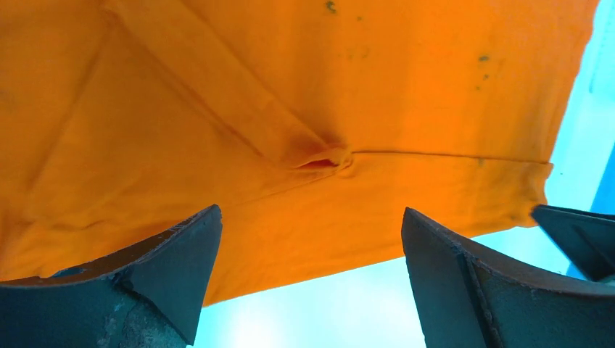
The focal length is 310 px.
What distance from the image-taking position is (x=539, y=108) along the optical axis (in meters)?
0.397

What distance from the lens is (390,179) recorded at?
295 mm

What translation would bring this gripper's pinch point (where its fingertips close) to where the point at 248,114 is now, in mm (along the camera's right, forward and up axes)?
(-42, 61, 59)

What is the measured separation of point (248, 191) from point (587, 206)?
678mm

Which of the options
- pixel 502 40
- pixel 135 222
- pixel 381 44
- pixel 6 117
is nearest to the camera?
pixel 6 117

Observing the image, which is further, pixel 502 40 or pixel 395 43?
pixel 502 40

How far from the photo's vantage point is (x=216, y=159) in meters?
0.208

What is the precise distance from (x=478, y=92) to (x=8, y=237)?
39.0 centimetres

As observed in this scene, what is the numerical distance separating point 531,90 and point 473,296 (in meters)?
0.391

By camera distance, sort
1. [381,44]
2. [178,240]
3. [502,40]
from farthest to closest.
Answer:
[502,40] → [381,44] → [178,240]

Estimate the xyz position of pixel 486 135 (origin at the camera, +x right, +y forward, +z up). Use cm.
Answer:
(19.8, 35.6, 4.7)

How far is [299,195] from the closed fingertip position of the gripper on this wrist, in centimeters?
10.1

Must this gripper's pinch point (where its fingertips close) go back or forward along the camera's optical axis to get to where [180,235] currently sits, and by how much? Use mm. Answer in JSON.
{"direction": "back", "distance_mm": 46}

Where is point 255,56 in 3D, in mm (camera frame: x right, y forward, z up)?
(-37, 202, 78)

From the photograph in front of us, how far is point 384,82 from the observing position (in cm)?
25.9

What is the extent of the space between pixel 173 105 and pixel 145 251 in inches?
4.75

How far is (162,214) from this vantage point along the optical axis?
0.201m

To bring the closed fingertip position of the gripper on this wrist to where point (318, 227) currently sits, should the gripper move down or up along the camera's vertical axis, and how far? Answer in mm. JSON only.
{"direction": "down", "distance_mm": 26}

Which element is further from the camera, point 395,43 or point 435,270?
point 395,43

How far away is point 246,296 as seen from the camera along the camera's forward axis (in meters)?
0.256

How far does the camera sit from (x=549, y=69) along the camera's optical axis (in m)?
0.382

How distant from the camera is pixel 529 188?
44.1cm

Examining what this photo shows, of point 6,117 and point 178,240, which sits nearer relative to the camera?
point 178,240

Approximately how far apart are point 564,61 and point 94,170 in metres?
0.515

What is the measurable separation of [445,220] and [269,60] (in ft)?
0.889

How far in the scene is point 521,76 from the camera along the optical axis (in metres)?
0.356

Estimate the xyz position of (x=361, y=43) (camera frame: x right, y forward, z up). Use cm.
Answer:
(3.7, 23.8, 10.2)
